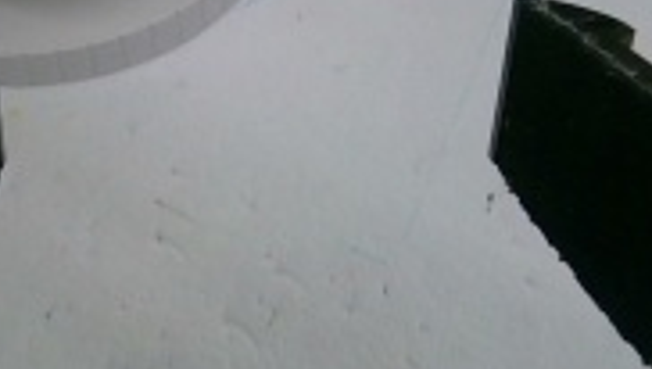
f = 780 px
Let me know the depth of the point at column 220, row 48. 9.8 in.
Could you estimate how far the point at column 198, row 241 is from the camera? 8.4 in.
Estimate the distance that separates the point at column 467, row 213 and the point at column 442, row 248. 0.5 in.
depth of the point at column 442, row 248 8.7 in.
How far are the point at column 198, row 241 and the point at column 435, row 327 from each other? 2.5 in.
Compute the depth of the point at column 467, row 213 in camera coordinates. 9.0 in.
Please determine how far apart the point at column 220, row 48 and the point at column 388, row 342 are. 4.1 in.
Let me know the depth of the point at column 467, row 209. 9.0 in.
